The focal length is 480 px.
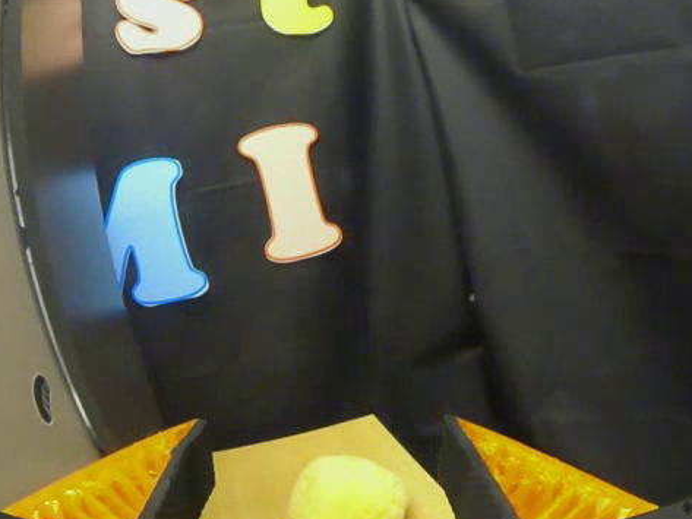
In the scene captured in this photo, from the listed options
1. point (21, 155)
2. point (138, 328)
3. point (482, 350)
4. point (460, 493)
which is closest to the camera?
point (460, 493)

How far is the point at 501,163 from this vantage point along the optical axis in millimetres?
839

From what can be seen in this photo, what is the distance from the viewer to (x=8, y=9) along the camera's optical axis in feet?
0.889

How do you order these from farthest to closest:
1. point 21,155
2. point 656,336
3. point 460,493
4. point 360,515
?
point 656,336
point 360,515
point 21,155
point 460,493

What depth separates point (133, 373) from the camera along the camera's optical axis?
22.50 inches

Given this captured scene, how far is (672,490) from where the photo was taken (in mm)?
636

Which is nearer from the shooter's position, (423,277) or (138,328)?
(138,328)

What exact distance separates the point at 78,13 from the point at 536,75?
0.773 m

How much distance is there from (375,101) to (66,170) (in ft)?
2.288

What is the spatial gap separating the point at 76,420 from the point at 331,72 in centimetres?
89.1

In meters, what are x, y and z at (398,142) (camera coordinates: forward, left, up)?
(0.959, -0.114, 0.280)

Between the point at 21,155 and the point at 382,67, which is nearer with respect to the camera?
the point at 21,155

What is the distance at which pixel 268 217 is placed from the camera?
2.976 ft

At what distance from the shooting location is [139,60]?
0.786 metres

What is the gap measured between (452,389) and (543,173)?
0.563m

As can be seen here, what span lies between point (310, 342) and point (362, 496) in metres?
0.448

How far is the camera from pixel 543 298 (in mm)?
823

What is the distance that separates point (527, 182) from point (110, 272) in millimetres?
724

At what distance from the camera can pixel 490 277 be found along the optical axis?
88.7 centimetres

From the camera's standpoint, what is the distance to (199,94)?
0.845 metres

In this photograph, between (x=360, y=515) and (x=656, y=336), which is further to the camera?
(x=656, y=336)

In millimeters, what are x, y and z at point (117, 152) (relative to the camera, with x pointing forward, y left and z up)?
(777, 425, 223)

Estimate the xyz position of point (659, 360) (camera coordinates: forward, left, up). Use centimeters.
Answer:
(66.4, -54.4, -20.5)
